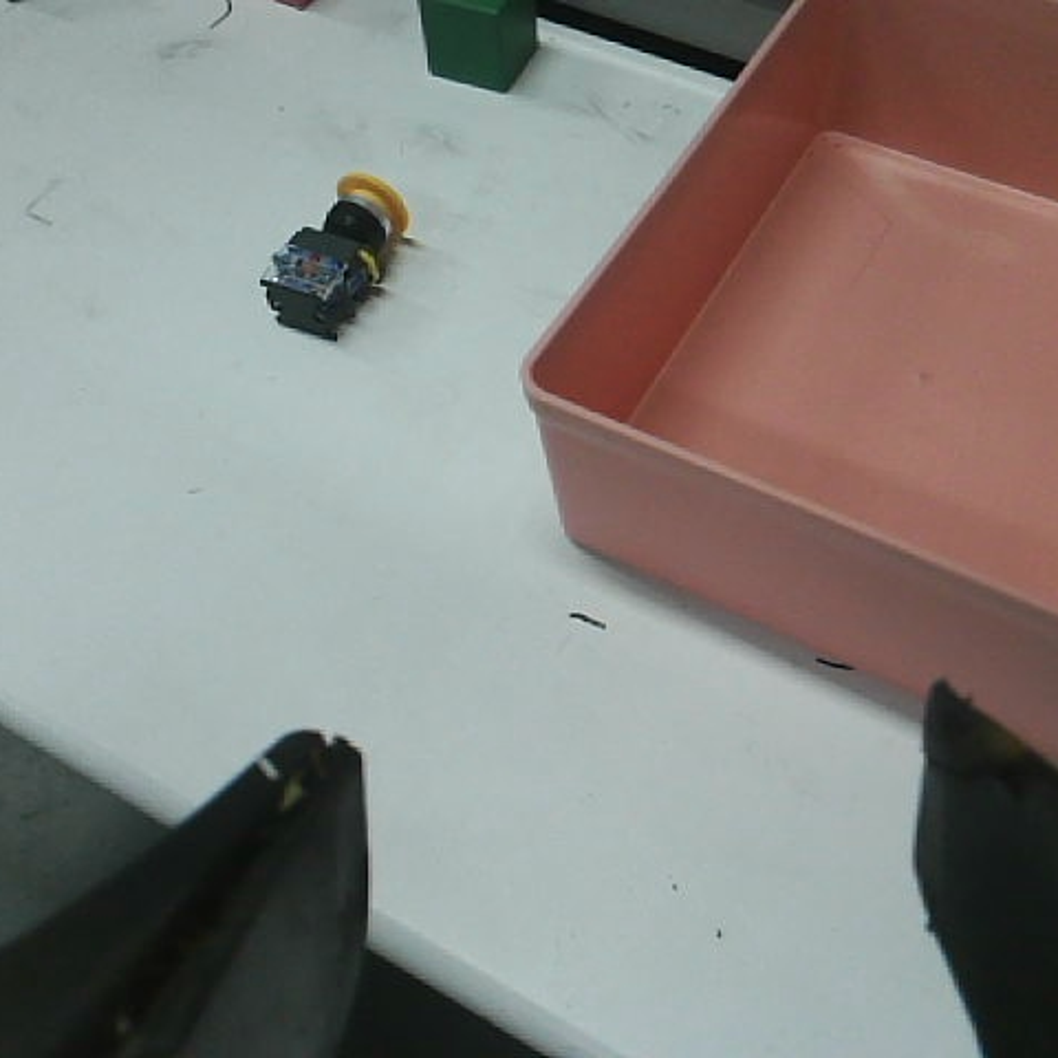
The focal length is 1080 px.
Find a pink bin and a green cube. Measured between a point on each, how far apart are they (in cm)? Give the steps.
Pink bin: pixel (920, 380), depth: about 49.7 cm
Green cube: pixel (479, 42), depth: about 59.6 cm
Gap across the image: about 28.9 cm
Depth gap = 59.6 - 49.7 = 9.9 cm
Straight-line distance = sqrt(gap across the image^2 + depth gap^2) = sqrt(28.9^2 + 9.9^2) = 30.5 cm
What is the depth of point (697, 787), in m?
0.394
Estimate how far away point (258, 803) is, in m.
0.094
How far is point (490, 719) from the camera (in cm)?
40.8
